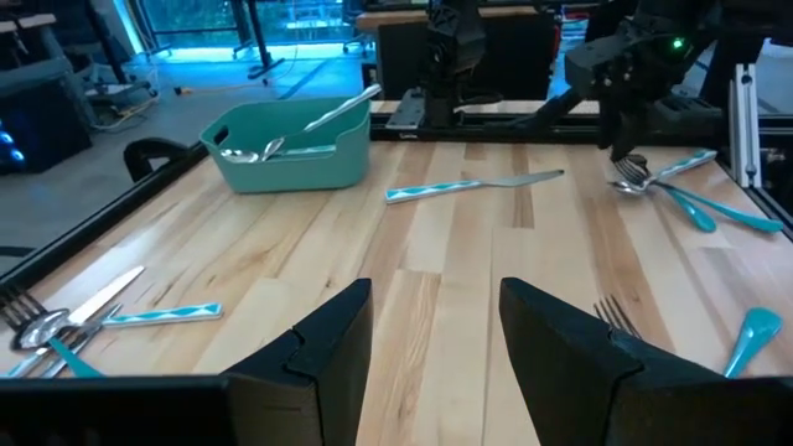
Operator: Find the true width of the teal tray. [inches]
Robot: about 7.6 inches
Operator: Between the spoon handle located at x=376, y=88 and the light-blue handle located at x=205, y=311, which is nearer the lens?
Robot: the light-blue handle
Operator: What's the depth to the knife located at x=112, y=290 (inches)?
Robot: about 15.0 inches
